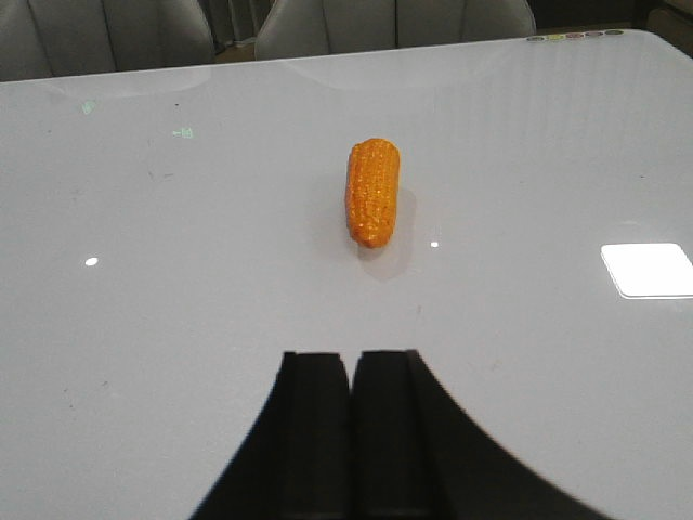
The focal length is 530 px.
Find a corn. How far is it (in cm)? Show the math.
Position in the image: (374, 159)
Edges: (345, 191), (396, 194)
Apparent size = sqrt((396 - 345)^2 + (194 - 191)^2) = 51 px
Actual size: about 4.0 cm
Depth = focal length * actual size / apparent size = 530 * 4.0 / 51 = 41.6 cm
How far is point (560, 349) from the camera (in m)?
0.312
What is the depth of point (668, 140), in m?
0.503
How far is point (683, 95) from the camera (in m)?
0.582
